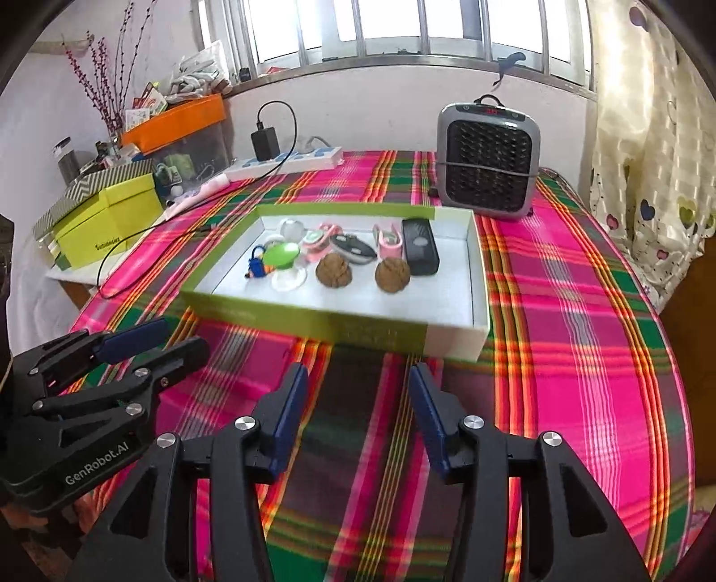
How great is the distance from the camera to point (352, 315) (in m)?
0.162

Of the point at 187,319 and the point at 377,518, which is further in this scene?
the point at 187,319

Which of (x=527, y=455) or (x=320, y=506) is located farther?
(x=320, y=506)

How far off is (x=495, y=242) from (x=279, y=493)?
286mm

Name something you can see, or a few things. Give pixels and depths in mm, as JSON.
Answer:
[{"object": "grey grilled heater", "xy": [487, 161], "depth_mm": 241}]

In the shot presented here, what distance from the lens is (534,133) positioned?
0.199 metres

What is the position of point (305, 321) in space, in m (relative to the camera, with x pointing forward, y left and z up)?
(0.180, 0.033, -0.014)

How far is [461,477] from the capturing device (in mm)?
63

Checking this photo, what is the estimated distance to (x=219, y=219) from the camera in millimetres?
371

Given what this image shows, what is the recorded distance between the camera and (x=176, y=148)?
0.462m

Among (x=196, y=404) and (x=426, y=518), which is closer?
(x=426, y=518)

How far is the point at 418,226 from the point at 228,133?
667mm

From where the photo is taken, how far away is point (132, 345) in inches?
5.15

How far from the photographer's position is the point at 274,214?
299mm

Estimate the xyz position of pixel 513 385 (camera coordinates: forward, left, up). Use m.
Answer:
(0.152, -0.103, -0.055)

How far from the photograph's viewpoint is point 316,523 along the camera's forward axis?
4.32 inches

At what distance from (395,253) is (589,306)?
19.1 centimetres

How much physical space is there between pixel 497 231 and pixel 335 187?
239 mm
